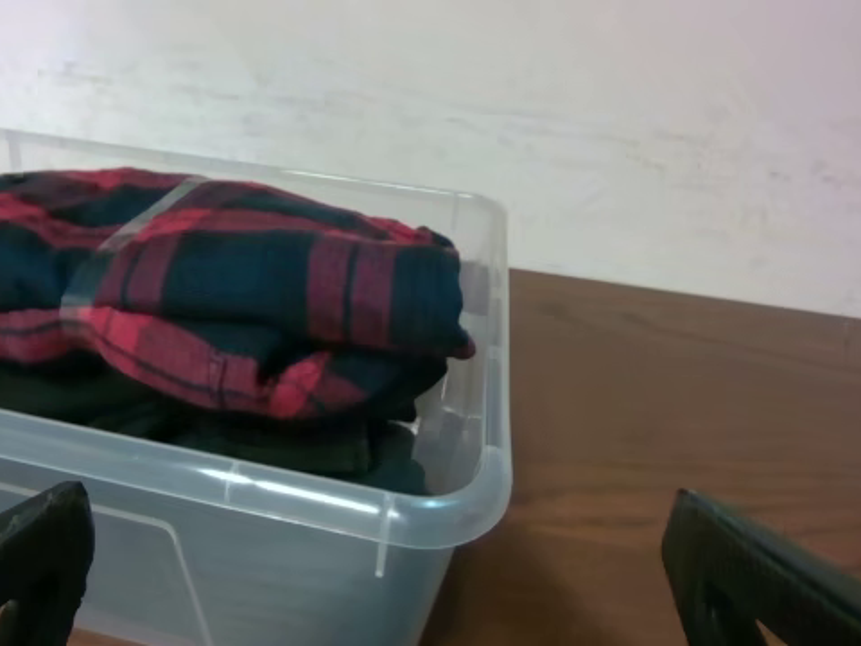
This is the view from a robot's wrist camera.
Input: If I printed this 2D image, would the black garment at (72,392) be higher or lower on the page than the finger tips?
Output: Higher
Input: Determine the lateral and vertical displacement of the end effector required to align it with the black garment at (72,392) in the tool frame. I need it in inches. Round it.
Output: Left: 5 inches, then down: 2 inches
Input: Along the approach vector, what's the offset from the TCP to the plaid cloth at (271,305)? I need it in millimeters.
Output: 115 millimeters
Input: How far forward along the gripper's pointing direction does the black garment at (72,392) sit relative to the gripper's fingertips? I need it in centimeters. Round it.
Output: 13 centimeters
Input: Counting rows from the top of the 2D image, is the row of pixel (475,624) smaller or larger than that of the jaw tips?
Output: Larger
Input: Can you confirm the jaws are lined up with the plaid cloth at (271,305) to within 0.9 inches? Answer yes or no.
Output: No
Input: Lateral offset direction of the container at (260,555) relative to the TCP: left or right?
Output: Left
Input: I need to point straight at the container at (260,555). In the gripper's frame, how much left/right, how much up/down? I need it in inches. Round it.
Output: Left: 2 inches, then down: 3 inches
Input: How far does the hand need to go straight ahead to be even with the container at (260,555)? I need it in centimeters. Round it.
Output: 7 centimeters
